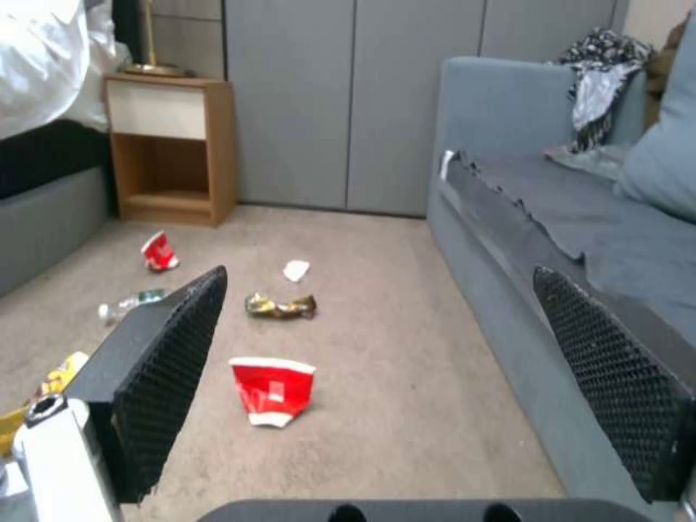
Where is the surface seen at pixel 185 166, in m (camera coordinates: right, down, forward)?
(-0.748, -0.326, 1.610)

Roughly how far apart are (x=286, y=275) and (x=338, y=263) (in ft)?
0.623

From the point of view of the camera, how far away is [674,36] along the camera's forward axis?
3.633ft

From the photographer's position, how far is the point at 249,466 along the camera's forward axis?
0.560 m

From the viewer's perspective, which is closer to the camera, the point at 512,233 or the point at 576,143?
the point at 512,233

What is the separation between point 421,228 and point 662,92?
0.885m

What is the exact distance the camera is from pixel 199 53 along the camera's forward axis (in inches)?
59.46

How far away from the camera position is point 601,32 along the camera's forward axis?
1473 mm

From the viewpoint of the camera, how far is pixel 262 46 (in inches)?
60.04

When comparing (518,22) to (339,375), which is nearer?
(339,375)

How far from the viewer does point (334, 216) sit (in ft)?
5.375

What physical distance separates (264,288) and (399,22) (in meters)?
1.053

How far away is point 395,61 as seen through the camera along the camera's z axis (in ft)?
5.088

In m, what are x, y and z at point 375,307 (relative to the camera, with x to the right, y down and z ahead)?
(0.077, 0.100, 1.008)

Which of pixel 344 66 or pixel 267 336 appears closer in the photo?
pixel 267 336

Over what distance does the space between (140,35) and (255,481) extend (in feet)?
4.963

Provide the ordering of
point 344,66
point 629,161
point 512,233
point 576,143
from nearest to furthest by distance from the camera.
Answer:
1. point 512,233
2. point 629,161
3. point 576,143
4. point 344,66

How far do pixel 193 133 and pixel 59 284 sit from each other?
58.5 cm

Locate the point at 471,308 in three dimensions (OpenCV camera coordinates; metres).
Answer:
(0.352, 0.101, 1.003)

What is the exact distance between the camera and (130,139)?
139.7 centimetres

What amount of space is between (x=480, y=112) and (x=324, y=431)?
1.216m

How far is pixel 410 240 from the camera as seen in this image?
146.1cm

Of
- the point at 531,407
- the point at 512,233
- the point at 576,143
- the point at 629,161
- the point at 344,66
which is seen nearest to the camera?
the point at 531,407
